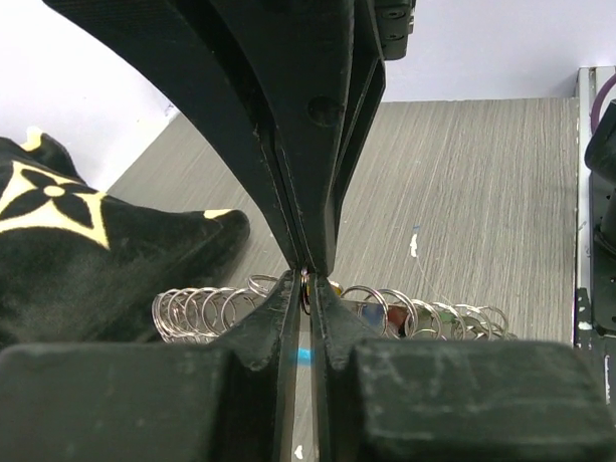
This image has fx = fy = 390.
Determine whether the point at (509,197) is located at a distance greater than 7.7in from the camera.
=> Yep.
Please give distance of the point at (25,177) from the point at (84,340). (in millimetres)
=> 180mm.
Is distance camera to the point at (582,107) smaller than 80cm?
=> Yep.
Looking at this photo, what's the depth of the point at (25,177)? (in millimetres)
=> 401mm.
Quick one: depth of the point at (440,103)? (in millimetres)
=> 593mm.
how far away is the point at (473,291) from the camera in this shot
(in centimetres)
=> 37.6cm.
